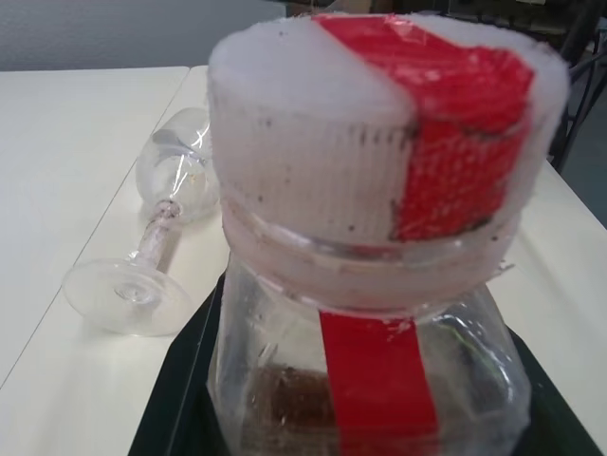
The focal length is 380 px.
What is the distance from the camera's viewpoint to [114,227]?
0.995 ft

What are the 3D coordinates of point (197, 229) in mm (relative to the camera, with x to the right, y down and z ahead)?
(-84, -1, 299)

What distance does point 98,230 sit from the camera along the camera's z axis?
301 mm

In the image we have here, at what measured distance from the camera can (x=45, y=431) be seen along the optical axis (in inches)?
7.57

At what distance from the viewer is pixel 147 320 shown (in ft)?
0.775

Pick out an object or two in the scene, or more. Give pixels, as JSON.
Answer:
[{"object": "wine glass", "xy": [156, 233]}]

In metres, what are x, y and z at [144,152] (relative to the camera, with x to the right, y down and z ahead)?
(-0.122, -0.060, 0.287)

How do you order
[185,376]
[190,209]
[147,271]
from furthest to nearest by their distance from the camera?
1. [190,209]
2. [147,271]
3. [185,376]

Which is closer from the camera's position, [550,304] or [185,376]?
[185,376]

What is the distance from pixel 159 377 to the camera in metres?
0.064

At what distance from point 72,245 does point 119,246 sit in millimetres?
38

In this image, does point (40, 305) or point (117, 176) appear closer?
point (40, 305)

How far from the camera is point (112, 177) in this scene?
353 mm

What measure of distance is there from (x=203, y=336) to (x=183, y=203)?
22.3 centimetres

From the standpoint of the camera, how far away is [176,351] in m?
0.068

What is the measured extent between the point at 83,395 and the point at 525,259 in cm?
30.3

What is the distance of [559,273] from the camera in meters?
0.268
